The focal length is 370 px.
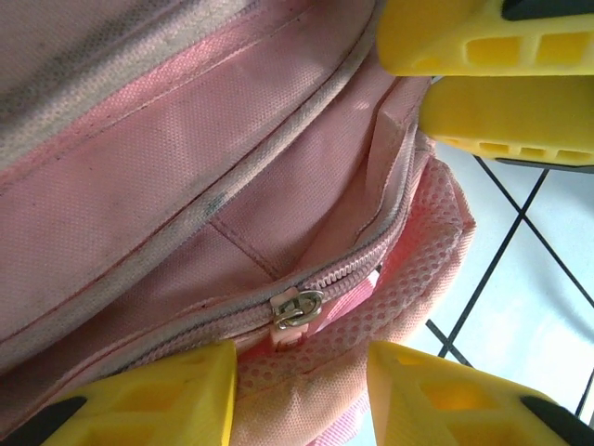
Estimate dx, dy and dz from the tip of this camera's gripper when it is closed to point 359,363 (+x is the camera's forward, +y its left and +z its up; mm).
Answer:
(0, -15, -1)

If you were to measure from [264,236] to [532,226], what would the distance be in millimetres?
200

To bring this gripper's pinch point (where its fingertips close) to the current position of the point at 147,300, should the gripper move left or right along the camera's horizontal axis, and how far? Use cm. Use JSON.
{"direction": "left", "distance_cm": 3.7}

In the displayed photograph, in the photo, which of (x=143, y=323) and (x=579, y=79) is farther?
(x=579, y=79)

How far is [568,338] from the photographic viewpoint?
0.730 feet

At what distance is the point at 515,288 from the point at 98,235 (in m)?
0.219

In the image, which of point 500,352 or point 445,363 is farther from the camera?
point 500,352

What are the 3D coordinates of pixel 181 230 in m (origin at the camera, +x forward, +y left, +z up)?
(0.086, 0.027, -0.001)

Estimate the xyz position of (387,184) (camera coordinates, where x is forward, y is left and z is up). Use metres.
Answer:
(0.112, -0.028, 0.012)

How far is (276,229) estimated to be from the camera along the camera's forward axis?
0.103 m

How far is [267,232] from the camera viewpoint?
102 millimetres

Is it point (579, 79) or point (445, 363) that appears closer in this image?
point (445, 363)

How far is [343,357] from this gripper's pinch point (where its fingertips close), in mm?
11

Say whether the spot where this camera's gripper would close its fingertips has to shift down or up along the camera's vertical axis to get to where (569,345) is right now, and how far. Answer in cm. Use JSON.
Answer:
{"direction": "down", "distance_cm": 3.9}

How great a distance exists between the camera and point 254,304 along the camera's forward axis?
0.089 metres

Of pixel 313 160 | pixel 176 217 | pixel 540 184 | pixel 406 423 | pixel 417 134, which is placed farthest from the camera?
pixel 540 184

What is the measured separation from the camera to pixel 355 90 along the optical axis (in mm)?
118

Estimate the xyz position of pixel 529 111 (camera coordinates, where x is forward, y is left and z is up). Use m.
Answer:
(0.120, -0.077, 0.037)

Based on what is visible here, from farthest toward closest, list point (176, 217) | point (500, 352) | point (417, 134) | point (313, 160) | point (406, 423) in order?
point (500, 352) → point (417, 134) → point (313, 160) → point (176, 217) → point (406, 423)

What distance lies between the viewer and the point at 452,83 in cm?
13.2

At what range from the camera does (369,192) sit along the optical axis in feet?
0.370

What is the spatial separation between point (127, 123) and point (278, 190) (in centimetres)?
4.2

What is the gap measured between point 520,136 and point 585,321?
182 millimetres

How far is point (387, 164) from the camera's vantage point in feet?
0.378

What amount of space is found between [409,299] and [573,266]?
0.198 metres

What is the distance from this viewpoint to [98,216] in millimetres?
77

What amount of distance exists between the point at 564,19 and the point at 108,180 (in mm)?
92
